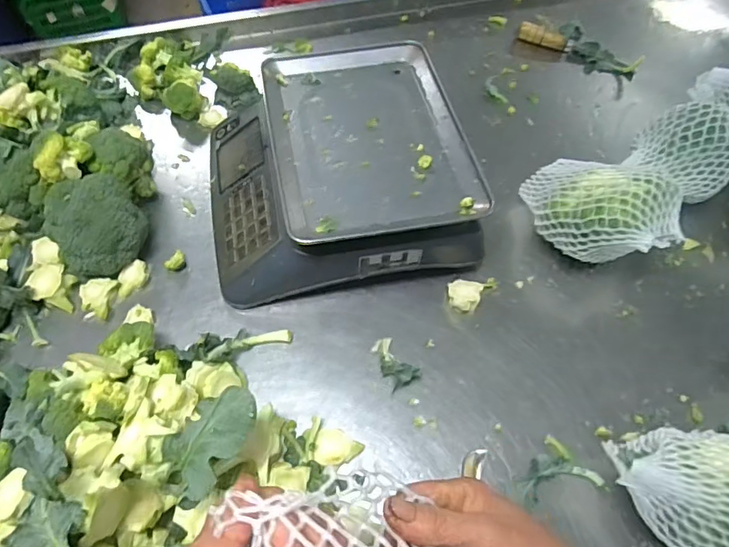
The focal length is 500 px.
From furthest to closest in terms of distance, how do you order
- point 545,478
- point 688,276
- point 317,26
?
1. point 317,26
2. point 688,276
3. point 545,478

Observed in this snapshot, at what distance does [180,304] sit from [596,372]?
0.509 metres

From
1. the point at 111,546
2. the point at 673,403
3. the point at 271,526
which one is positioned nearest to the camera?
the point at 271,526

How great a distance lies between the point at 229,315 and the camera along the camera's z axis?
24.63 inches

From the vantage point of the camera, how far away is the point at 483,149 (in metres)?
0.777

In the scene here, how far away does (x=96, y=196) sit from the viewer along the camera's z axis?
0.590 metres

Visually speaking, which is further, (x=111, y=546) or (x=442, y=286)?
(x=442, y=286)

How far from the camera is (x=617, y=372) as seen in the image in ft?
1.973

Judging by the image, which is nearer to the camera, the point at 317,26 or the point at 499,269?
the point at 499,269

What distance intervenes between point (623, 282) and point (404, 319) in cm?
28.5

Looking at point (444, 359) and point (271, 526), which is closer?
point (271, 526)

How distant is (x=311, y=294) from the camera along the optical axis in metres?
0.640

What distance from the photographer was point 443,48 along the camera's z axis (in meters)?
0.885

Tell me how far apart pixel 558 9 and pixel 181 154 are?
722mm

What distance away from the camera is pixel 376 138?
2.128 ft

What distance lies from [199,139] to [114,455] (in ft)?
1.670

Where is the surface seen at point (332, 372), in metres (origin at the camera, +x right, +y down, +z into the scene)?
(-0.039, 0.116, 0.590)

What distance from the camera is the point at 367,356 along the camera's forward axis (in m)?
0.603

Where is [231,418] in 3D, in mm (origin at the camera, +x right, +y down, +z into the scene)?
(-113, 123, 418)

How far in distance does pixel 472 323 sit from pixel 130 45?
745mm

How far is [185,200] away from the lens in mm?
713

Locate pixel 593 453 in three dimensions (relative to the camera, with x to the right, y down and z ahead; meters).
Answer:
(0.241, 0.190, 0.556)

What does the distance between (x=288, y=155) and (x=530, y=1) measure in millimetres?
630
